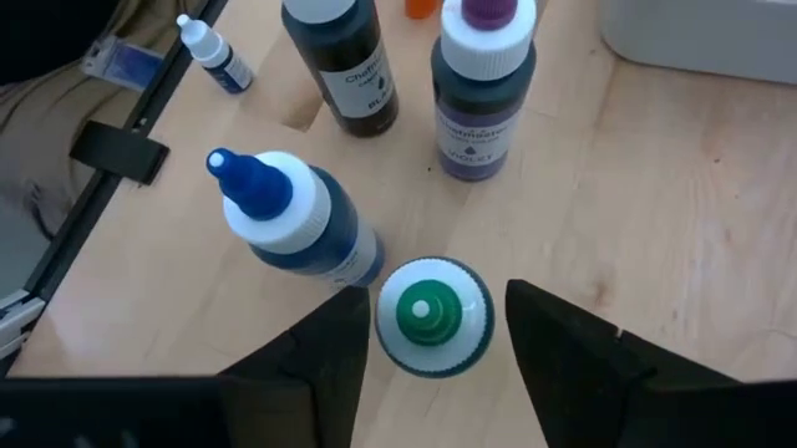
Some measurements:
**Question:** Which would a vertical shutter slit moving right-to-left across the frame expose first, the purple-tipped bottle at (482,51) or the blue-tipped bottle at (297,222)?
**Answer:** The purple-tipped bottle

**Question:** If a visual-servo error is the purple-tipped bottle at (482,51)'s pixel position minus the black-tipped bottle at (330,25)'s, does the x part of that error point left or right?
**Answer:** Right

